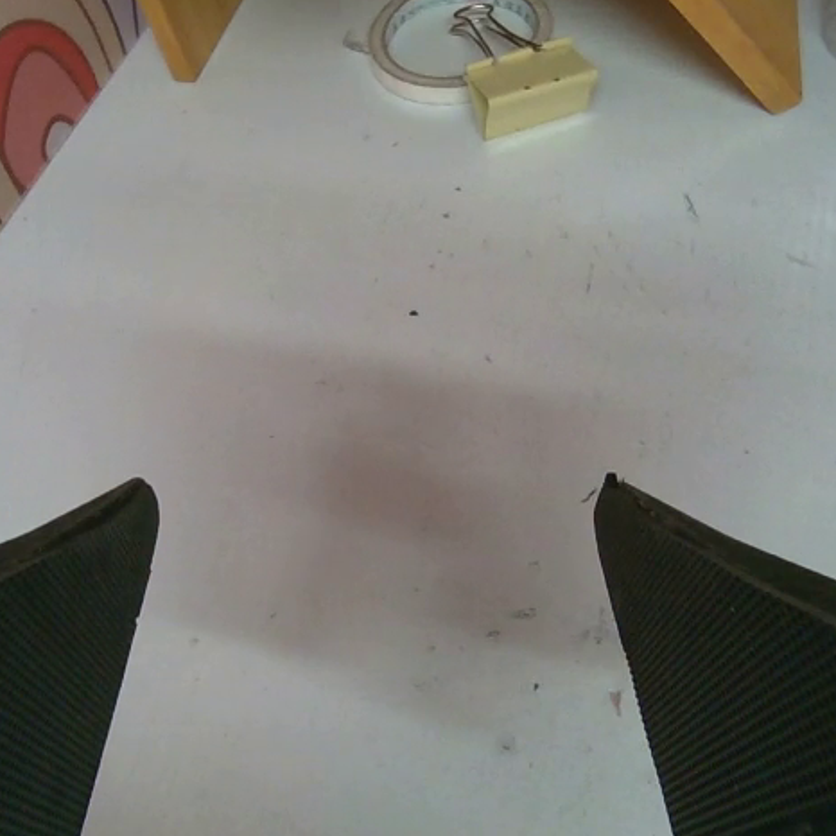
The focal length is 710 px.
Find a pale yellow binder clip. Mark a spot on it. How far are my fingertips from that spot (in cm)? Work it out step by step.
Where the fingertips would meet: at (374, 495), depth ≈ 14.9 cm
Pale yellow binder clip: at (522, 88), depth ≈ 30.5 cm
Ahead = object depth - fingertip depth = 30.5 - 14.9 = 15.6 cm
Right of the fingertips ≈ 6.3 cm
Down from the fingertips ≈ -15.8 cm
Straight-line distance = √(ahead² + right² + down²) = √(15.6² + 6.3² + (-15.8)²) = 23.1 cm
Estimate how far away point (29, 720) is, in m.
0.096
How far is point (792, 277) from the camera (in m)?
0.267
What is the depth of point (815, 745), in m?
0.075
